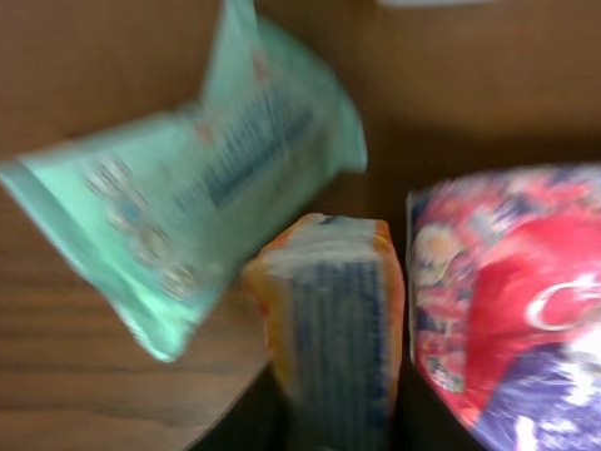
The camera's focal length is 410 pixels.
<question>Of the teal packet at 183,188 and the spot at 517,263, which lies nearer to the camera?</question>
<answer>The spot at 517,263.</answer>
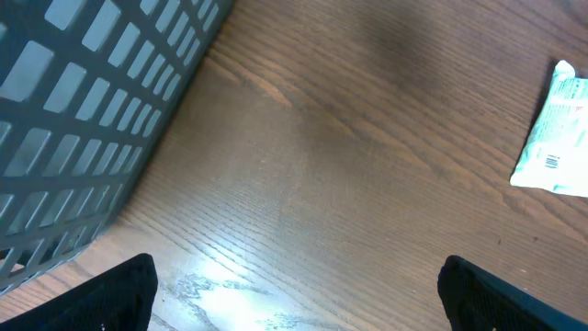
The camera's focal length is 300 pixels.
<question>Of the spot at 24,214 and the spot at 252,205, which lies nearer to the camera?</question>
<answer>The spot at 24,214.</answer>
